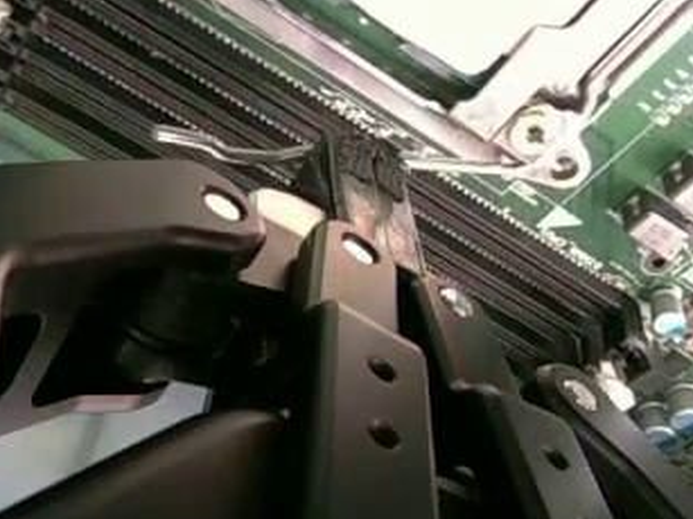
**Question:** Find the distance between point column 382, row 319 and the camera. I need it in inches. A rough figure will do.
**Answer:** 5

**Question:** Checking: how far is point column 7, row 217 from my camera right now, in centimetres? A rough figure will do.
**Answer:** 9

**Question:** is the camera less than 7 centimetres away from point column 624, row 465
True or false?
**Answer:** False

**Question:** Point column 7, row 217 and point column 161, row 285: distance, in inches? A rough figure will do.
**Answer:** 1

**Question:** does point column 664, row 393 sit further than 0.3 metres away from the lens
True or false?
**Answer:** False

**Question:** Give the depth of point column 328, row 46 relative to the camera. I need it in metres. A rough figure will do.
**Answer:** 0.17

